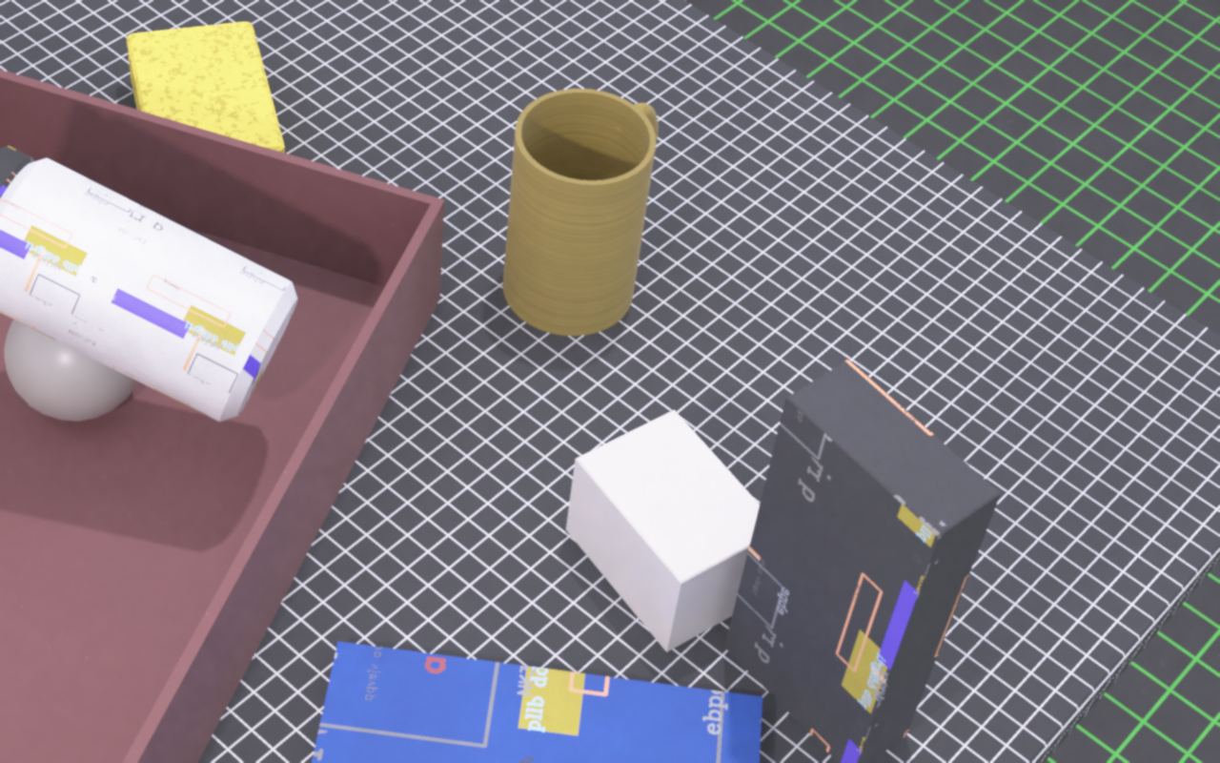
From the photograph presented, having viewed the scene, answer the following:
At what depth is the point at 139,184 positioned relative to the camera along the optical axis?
43.58 inches

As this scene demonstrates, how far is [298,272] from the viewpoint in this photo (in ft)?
3.631

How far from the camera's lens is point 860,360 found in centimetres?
110.7

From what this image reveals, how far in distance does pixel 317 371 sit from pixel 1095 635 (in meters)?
0.415

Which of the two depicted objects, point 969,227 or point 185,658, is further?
point 969,227

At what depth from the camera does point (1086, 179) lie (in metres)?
2.408

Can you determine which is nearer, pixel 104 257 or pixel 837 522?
pixel 837 522

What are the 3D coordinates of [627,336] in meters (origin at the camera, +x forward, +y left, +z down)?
(1.103, -0.010, -0.024)

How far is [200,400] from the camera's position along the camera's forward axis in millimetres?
943

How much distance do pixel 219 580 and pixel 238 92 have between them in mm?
309

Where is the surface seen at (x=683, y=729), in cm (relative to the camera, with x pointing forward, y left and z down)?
(93.1, -3.4, 15.8)

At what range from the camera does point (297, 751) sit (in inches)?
36.19

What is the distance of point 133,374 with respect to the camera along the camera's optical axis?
37.23 inches

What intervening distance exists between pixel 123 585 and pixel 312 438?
0.388 ft

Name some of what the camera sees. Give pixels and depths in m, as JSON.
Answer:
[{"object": "box", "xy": [855, 563], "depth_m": 0.853}]

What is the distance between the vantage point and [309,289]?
3.606 feet

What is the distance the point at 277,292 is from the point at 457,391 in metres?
0.150

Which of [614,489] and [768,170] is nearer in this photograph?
[614,489]
